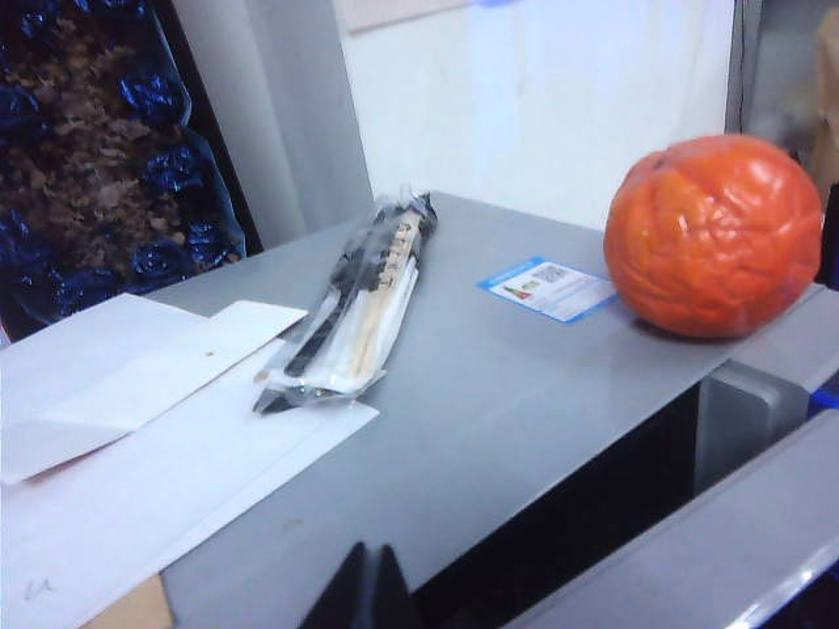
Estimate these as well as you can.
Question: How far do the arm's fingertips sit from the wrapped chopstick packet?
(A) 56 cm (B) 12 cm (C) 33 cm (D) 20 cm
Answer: D

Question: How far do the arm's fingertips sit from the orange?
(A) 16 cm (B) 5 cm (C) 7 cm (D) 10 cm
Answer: A

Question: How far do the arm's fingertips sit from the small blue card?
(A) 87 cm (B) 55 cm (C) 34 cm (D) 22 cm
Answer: D

